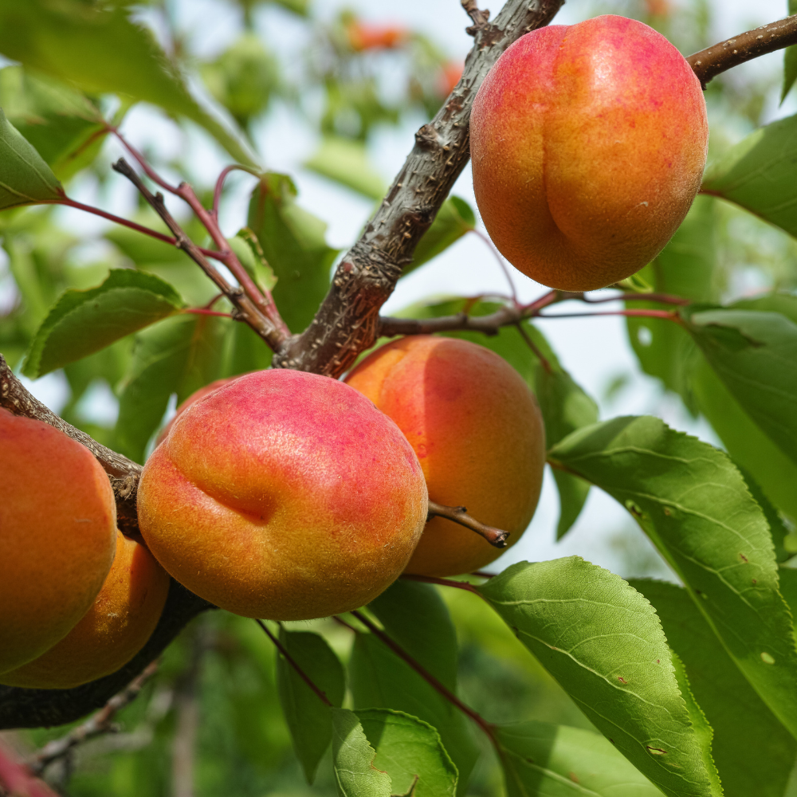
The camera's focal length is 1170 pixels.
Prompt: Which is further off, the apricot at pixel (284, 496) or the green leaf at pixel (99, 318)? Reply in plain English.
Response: The green leaf is further away.

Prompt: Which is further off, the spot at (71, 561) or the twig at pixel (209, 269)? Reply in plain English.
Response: The twig at pixel (209, 269) is further away.

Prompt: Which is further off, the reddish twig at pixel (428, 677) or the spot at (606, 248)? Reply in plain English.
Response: The reddish twig at pixel (428, 677) is further away.

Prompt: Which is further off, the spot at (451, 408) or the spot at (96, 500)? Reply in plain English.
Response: The spot at (451, 408) is further away.

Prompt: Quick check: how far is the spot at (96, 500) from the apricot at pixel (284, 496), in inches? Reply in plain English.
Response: Estimated: 1.1 inches.

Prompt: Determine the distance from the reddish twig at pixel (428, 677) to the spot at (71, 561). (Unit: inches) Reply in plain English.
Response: ~3.5 inches

